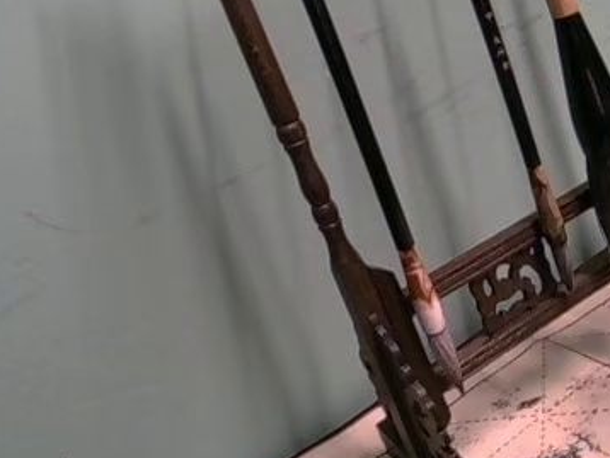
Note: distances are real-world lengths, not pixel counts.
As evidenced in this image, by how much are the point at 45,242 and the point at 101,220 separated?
0.04m

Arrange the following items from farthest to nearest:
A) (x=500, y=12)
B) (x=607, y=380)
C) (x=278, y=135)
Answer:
1. (x=500, y=12)
2. (x=607, y=380)
3. (x=278, y=135)

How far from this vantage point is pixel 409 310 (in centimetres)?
38.2

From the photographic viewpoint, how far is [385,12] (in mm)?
520

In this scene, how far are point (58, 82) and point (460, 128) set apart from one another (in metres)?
0.32

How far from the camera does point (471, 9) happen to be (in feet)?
1.78

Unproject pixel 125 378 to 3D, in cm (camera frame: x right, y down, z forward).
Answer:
(-13.4, 11.1, 51.0)

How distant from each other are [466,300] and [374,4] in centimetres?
23.7

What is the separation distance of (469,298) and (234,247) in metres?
0.18

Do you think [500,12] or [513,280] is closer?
[513,280]

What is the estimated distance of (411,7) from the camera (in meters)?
0.53

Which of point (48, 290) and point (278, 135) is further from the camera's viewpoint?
point (48, 290)

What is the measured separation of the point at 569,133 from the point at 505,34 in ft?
0.36

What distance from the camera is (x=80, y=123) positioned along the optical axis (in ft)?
1.52

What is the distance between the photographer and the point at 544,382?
471 mm

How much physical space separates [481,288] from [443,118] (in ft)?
0.61

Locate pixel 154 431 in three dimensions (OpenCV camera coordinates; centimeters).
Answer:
(-11.5, 15.4, 52.6)

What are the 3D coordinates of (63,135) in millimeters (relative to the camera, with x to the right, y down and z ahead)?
(-168, -65, 461)

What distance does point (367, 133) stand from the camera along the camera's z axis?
37.6cm

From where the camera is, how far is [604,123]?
1.298ft

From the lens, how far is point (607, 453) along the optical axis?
16.14 inches

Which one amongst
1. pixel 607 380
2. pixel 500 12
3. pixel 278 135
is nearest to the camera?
pixel 278 135

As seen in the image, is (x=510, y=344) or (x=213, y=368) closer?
(x=510, y=344)
